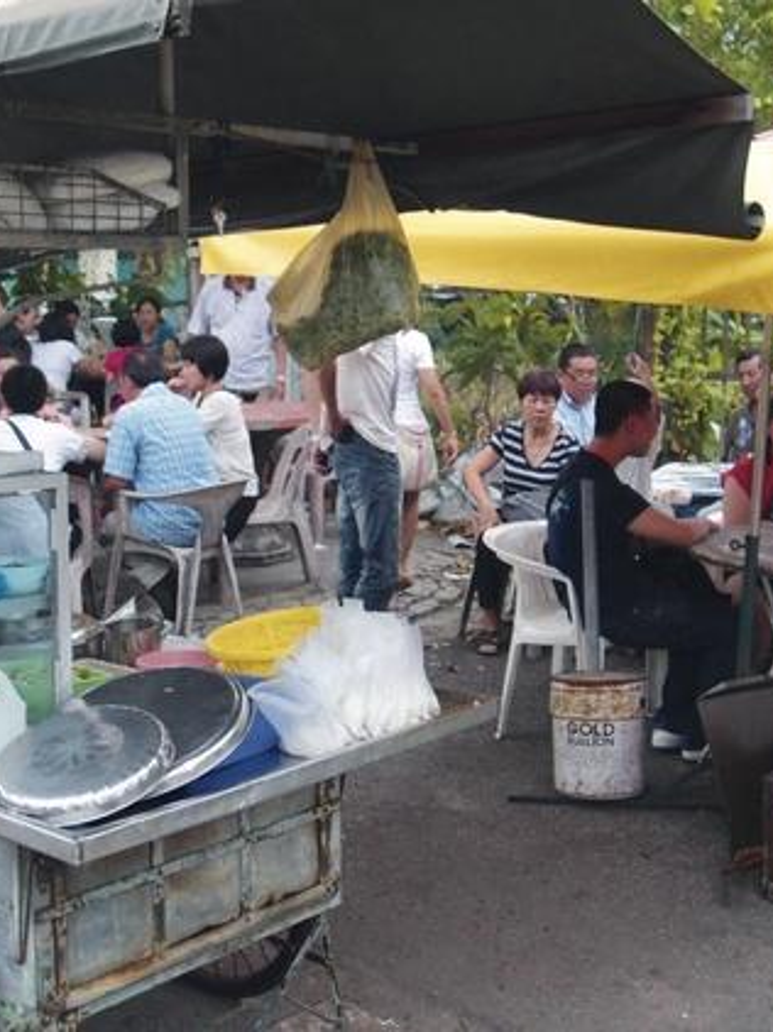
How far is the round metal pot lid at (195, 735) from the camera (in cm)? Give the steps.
Edges: (148, 789), (250, 721)
Real size ≈ 26.5 cm
Size in pixels = √((250 - 148)² + (789 - 721)²) = 123 px
Focal length ≈ 1360 px
Depth = focal length · real size / size in pixels = 1360 · 26.5 / 123 = 293.0 cm
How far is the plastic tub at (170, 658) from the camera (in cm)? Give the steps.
Edges: (135, 661), (215, 659)
Real size ≈ 21.0 cm
Size in pixels = √((215 - 135)² + (661 - 659)²) = 80 px
Depth = focal length · real size / size in pixels = 1360 · 21.0 / 80 = 357.0 cm
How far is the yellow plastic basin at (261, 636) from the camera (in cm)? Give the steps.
Edges: (204, 648), (320, 619)
Real size ≈ 30.8 cm
Size in pixels = √((320 - 204)² + (648 - 619)²) = 120 px
Depth = focal length · real size / size in pixels = 1360 · 30.8 / 120 = 349.1 cm
